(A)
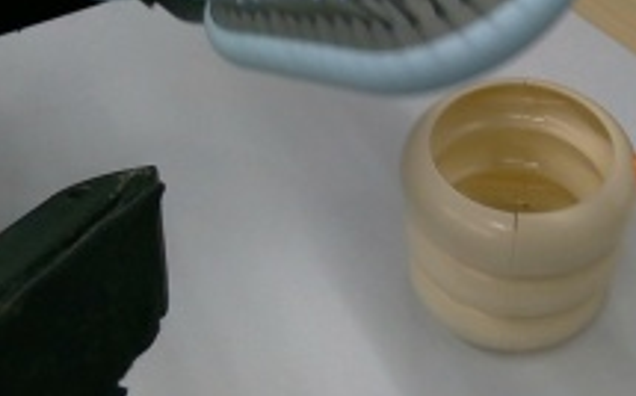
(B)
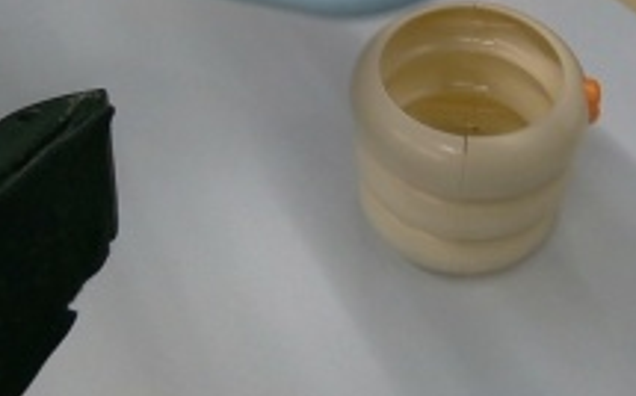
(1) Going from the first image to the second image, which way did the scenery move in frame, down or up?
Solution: up
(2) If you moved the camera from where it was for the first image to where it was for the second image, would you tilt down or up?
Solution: down
